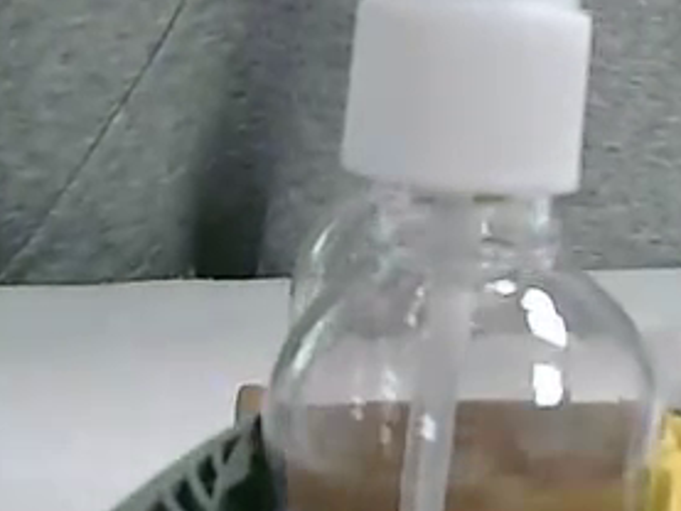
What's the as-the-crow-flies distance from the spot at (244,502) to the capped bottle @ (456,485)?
Approx. 23 mm.
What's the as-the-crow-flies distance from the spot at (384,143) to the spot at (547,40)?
Approx. 18 mm.
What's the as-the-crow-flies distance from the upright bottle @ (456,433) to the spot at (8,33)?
Approx. 313 mm.
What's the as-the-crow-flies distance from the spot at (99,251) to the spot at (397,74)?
Approx. 332 mm.
